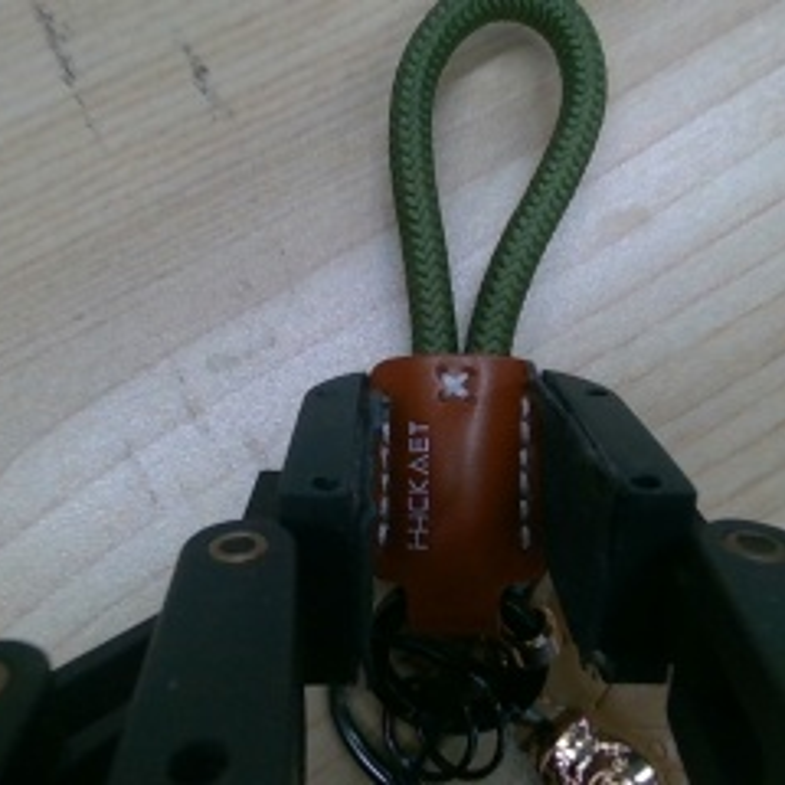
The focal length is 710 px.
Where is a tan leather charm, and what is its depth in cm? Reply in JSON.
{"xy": [456, 531], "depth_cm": 8.7}
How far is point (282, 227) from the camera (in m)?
0.12
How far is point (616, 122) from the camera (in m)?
0.12
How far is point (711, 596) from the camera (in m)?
0.07
